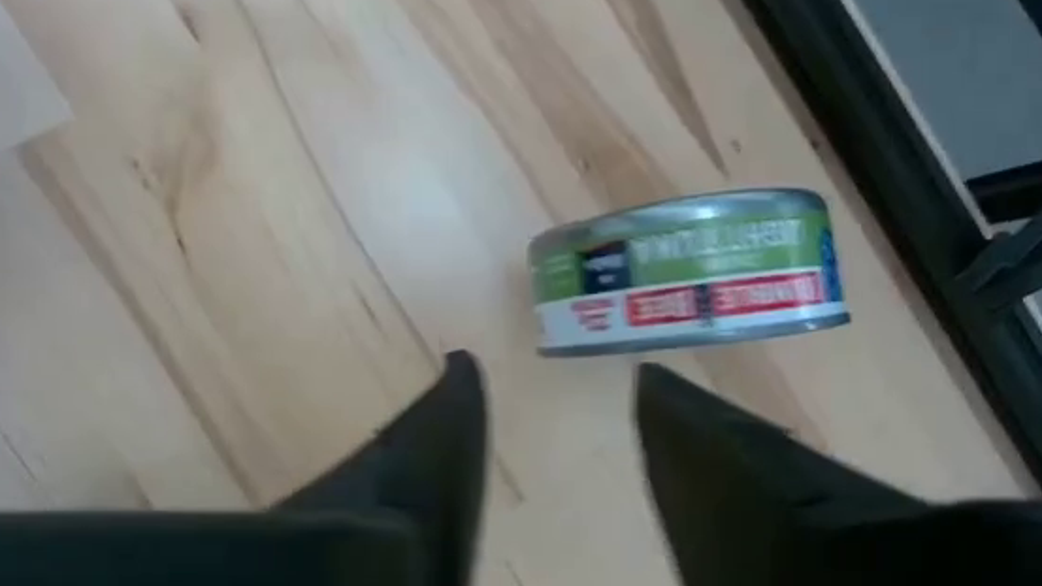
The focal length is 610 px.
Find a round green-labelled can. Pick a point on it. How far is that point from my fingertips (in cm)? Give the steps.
Where the fingertips would meet: at (567, 387), depth ≈ 10.9 cm
Round green-labelled can: at (707, 268), depth ≈ 12.9 cm
Ahead = object depth - fingertip depth = 12.9 - 10.9 = 2.0 cm
Right of the fingertips ≈ 3.1 cm
Down from the fingertips ≈ -2.1 cm
Straight-line distance = √(ahead² + right² + down²) = √(2.0² + 3.1² + (-2.1)²) = 4.2 cm
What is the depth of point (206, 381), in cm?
18.8
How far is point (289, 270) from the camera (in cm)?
19.6
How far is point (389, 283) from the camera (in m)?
0.201
